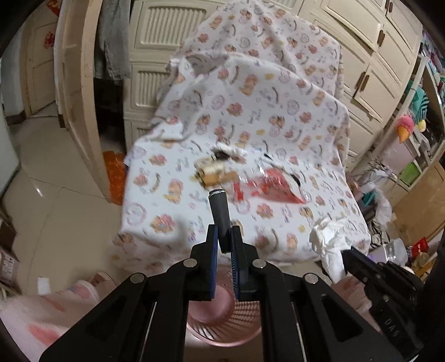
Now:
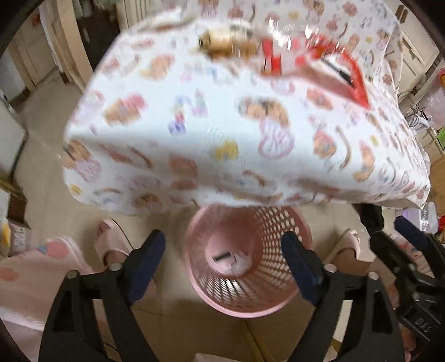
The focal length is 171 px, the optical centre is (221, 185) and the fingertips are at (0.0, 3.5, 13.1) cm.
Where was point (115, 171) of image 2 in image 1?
[144, 249]
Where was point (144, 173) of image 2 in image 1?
[162, 252]
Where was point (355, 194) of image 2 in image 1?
[291, 260]
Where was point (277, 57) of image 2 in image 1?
[241, 192]
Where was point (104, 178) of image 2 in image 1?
[136, 252]
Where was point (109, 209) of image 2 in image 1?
[130, 269]
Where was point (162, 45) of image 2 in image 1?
[172, 165]
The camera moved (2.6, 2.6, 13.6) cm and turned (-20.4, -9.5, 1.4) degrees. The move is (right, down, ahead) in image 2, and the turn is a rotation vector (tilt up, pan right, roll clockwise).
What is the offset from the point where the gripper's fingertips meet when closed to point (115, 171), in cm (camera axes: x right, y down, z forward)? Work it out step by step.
Same point in image 1: (144, 249)
Lens distortion: noticeable, but triangulation still works here
With the camera's turn undone = (144, 249) rotated by (20.4, 9.5, -1.4) degrees = (181, 185)
Parallax in x = 181 - 115 = 66 px
Pixels from centre = 181 - 221 = -40 px
Depth = (focal length * move right - pixels from centre * move ahead) / parallax = (171 * 2.6 - (-40) * 13.6) / 66 = (444.6 - (-544)) / 66 = 988.6 / 66 = 15.0 cm
Right of the camera ~ -10.9 cm
Down from the camera ~ -1.4 cm
From the fingertips = (right, down, depth) - fingertips = (-10.9, -1.4, 15.0) - (0.0, 3.5, 13.1) = (-10.9, -4.9, 1.9) cm
Would the fingertips close on that exact spot? no
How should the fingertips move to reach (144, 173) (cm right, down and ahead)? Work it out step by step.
Same point in image 1: (162, 252)
Lens distortion: noticeable, but triangulation still works here
With the camera's turn undone = (162, 252) rotated by (20.4, 9.5, -1.4) degrees = (196, 188)
Parallax in x = 196 - 144 = 52 px
Pixels from centre = 196 - 221 = -25 px
Depth = (focal length * move right - pixels from centre * move ahead) / parallax = (171 * 2.6 - (-25) * 13.6) / 52 = (444.6 - (-340)) / 52 = 784.6 / 52 = 15.1 cm
Right of the camera ~ -7.3 cm
Down from the camera ~ -1.2 cm
From the fingertips = (right, down, depth) - fingertips = (-7.3, -1.2, 15.1) - (0.0, 3.5, 13.1) = (-7.3, -4.7, 2.0) cm
Would the fingertips close on that exact spot? no
